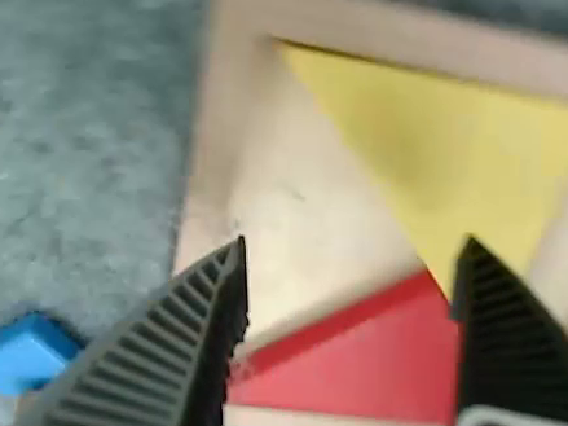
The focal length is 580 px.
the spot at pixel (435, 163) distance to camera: 126 millimetres
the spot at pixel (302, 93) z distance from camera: 118 millimetres
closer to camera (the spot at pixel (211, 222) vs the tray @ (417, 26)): the tray @ (417, 26)
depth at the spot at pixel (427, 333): 157 millimetres
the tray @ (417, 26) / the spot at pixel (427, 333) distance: 83 millimetres
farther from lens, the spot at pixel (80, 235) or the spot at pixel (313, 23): the spot at pixel (80, 235)
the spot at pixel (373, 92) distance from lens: 116 millimetres
